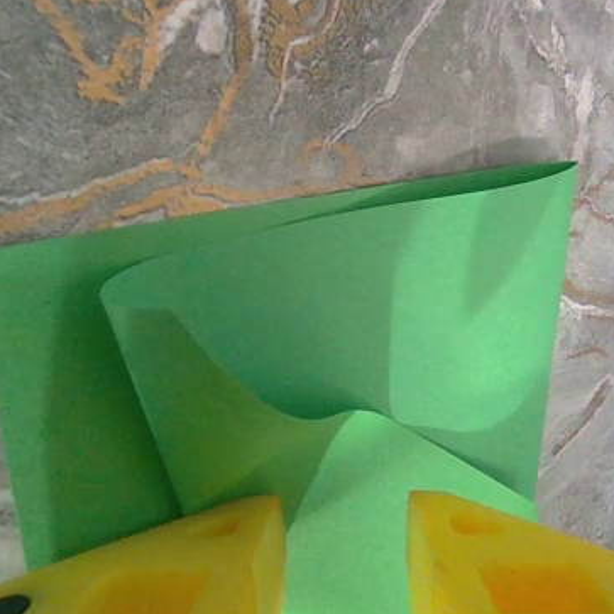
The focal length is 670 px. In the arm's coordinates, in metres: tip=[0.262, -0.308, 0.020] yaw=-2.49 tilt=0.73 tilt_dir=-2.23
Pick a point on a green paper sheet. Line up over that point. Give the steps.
Green paper sheet: pixel (339, 354)
Where the gripper would land: (324, 519)
Gap right in the image ≈ 0.003 m
Gap up in the image ≈ 0.024 m
Image right, in the arm's axes = (cos(yaw), sin(yaw)) = (cos(-2.49), sin(-2.49)) = (-0.795, -0.606)
Image up, in the arm's axes = (-sin(yaw), cos(yaw)) = (0.606, -0.795)
Move = gap right × image right + gap up × image up = 0.003 × (-0.795, -0.606) + 0.024 × (0.606, -0.795) = (0.012, -0.021) m
Target = tip + move = (0.262, -0.308) + (0.012, -0.021) = (0.274, -0.329) m
Distance to move = √(0.012² + (-0.021)²) = 0.024 m
Lined up before moving (within 0.02 m)? 0.024 ≥ 0.02, so no
